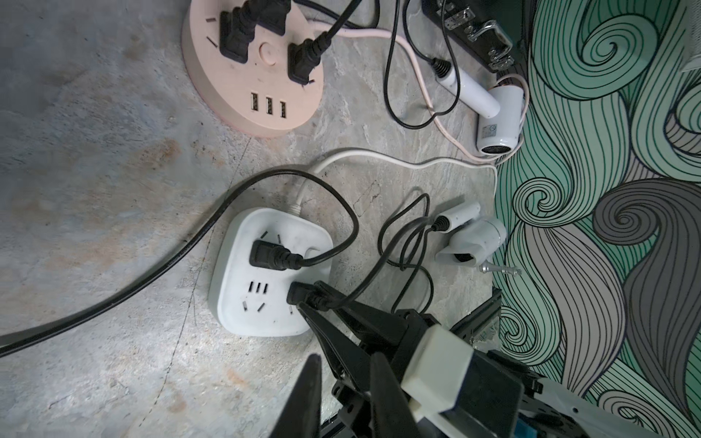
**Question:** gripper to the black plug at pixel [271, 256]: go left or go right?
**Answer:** left

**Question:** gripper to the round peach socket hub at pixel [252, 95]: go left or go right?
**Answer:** left

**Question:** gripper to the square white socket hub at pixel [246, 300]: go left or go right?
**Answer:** left

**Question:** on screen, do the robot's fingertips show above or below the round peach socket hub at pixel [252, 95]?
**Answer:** below

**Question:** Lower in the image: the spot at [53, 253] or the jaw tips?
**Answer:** the jaw tips

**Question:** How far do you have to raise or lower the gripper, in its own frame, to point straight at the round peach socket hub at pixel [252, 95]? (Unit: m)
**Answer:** up by 0.085

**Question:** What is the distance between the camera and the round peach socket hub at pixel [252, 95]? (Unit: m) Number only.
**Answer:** 0.189

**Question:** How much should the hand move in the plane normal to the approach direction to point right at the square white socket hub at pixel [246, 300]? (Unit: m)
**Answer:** left by 0.078 / down by 0.051

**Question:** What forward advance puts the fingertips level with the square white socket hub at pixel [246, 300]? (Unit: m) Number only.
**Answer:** 0.086

